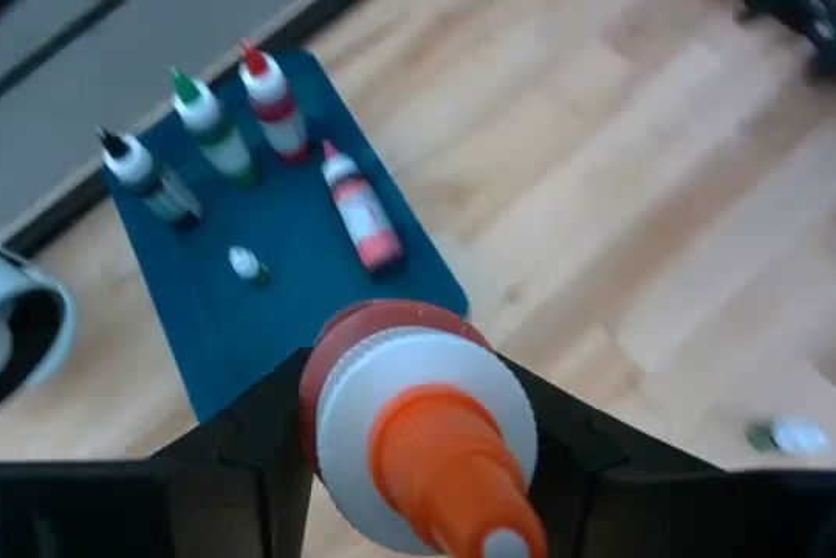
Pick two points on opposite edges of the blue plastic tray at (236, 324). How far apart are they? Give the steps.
Physical size ≈ 19.1 cm
Opposite edges: (144, 277), (391, 177)
Size in pixels = √((391 - 144)² + (277 - 177)²) = 266 px
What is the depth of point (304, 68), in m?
0.402
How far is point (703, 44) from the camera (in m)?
0.419
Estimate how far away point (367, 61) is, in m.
0.461
